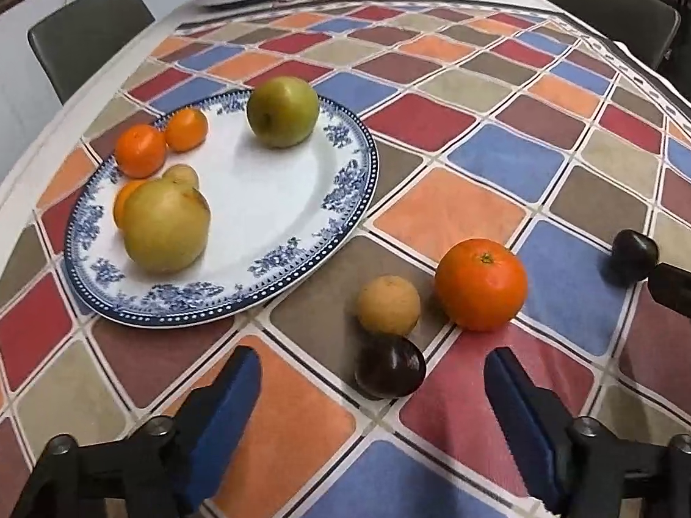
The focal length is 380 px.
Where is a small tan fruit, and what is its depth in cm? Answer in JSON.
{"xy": [388, 304], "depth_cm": 14.9}
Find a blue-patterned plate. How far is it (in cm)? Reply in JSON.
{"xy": [283, 207], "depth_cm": 21.0}
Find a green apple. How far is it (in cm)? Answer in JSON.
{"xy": [283, 105], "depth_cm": 21.7}
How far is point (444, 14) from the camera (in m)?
0.470
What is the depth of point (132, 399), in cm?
14.0
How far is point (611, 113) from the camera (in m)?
0.296
